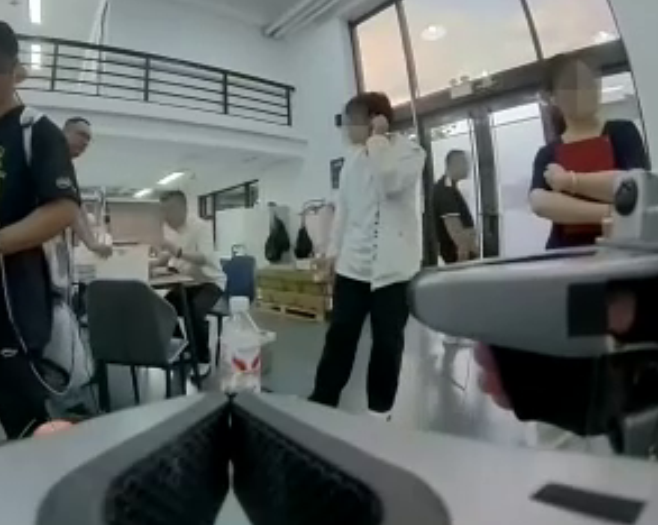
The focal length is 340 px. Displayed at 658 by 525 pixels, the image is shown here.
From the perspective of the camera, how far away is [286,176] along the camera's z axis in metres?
5.933

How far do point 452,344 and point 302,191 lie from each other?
3536 millimetres

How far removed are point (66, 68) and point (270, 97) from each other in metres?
3.262

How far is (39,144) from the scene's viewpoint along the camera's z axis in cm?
61.9

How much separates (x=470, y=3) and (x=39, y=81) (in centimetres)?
572.8

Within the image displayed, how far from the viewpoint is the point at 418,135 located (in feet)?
15.015

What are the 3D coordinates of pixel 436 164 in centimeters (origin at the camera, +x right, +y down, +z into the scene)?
(145.6, -125.2, 450.4)

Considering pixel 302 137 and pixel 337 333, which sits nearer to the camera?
pixel 337 333

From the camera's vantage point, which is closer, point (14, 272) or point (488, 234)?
point (14, 272)

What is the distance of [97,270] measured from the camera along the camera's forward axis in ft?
5.065

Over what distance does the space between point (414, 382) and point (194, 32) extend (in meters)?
5.482

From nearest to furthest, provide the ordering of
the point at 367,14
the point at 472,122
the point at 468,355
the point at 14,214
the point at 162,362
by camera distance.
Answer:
the point at 14,214 → the point at 162,362 → the point at 468,355 → the point at 472,122 → the point at 367,14

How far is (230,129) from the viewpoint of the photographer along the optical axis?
4.510 m

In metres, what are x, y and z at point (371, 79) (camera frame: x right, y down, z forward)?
(0.789, -2.820, 5.030)

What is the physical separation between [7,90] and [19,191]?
12.01 inches

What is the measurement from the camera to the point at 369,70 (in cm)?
503.0

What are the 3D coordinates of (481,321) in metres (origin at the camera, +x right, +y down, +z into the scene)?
(0.058, 0.022, 0.131)

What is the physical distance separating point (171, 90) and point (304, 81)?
2.358m

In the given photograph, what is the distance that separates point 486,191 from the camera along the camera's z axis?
161.65 inches

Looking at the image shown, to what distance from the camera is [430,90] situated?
4.407 meters

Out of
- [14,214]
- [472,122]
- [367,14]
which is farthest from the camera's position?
[367,14]

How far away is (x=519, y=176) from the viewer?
3830 mm

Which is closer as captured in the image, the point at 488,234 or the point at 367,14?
the point at 488,234
